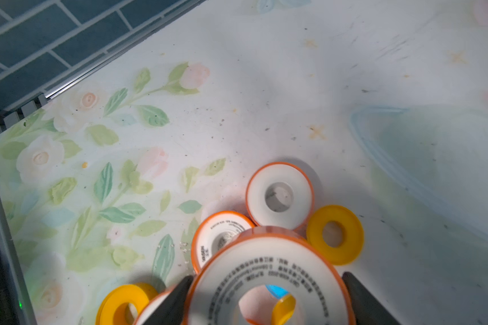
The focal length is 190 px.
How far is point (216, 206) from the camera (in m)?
0.233
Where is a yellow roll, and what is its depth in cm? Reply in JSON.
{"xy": [340, 255], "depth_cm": 19.5}
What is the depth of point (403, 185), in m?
0.224
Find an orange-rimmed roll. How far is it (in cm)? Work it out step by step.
Pixel: (269, 256)
Opposite edges: (193, 281), (342, 281)
Span in pixels = 342 - 193 = 149 px
Real span: about 5.5 cm
Distance from the camera = focal length * real span / span in pixels = 190 * 5.5 / 149 = 7.0 cm
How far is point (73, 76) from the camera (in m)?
0.306
